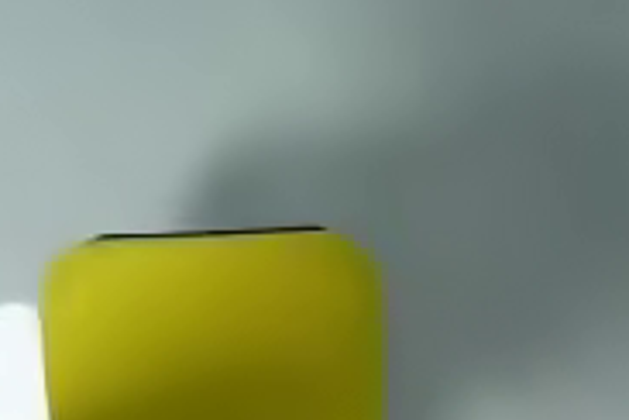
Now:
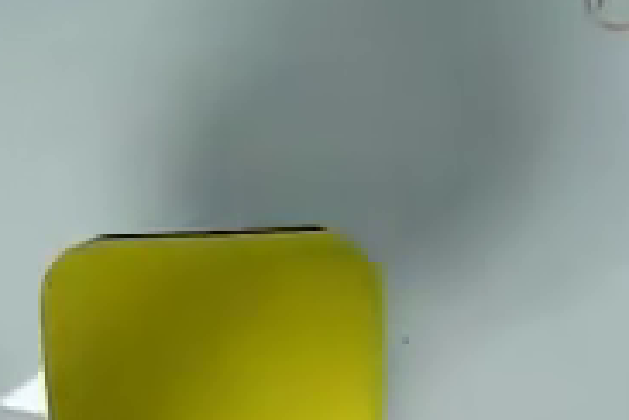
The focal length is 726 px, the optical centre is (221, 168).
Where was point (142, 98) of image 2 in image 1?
out of view
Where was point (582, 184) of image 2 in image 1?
[64, 85]
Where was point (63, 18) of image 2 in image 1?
out of view
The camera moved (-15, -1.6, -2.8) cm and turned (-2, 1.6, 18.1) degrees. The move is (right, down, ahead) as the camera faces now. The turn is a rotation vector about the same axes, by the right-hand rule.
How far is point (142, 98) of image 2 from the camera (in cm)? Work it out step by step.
Same point in image 1: out of view, so can't triangulate
Estimated depth ≈ 19.1 cm
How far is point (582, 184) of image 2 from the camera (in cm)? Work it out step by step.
Same point in image 1: (64, 85)
Lens distortion: too large to triangulate
Estimated depth ≈ 19.1 cm
